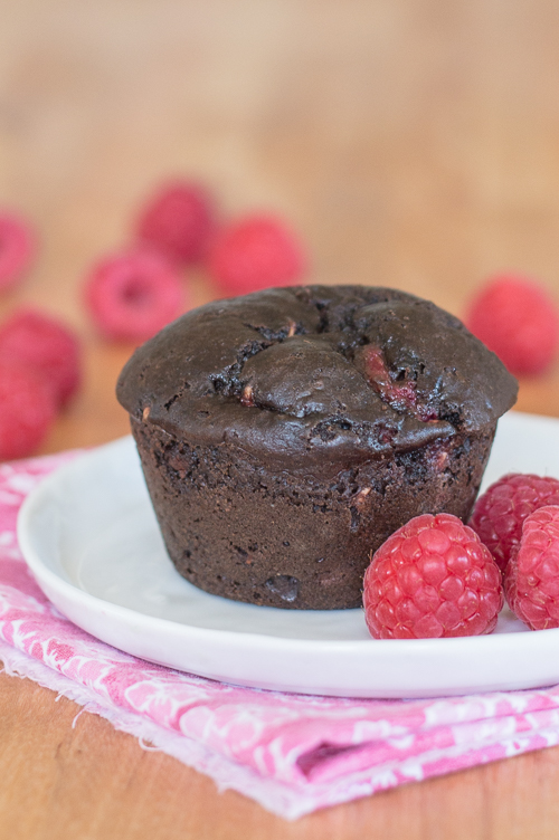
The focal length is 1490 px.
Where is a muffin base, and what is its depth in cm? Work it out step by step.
Location: (295, 515)
Endpoints: (161, 525), (473, 498)
Size in the image = sqrt((473 - 161)^2 + (525 - 498)^2) = 313 px
Real size ≈ 5.6 cm
Depth = focal length * real size / size in the image = 1490 * 5.6 / 313 = 26.7 cm
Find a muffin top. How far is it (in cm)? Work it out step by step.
Location: (318, 376)
Endpoints: (120, 376), (512, 376)
Size in the image = 512 - 120 = 392 px
Real size ≈ 6.8 cm
Depth = focal length * real size / size in the image = 1490 * 6.8 / 392 = 25.8 cm
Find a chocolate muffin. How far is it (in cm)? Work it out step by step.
Location: (309, 433)
Endpoints: (148, 487), (503, 366)
Size in the image = sqrt((503 - 148)^2 + (487 - 366)^2) = 375 px
Real size ≈ 6.6 cm
Depth = focal length * real size / size in the image = 1490 * 6.6 / 375 = 26.2 cm
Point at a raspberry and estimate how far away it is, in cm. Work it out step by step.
Location: (432, 582)
Endpoints: (363, 597), (498, 569)
Size in the image = sqrt((498 - 363)^2 + (597 - 569)^2) = 138 px
Real size ≈ 2.2 cm
Depth = focal length * real size / size in the image = 1490 * 2.2 / 138 = 23.8 cm
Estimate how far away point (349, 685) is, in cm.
22.8
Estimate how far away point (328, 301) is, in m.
0.282
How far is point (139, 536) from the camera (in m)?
0.297
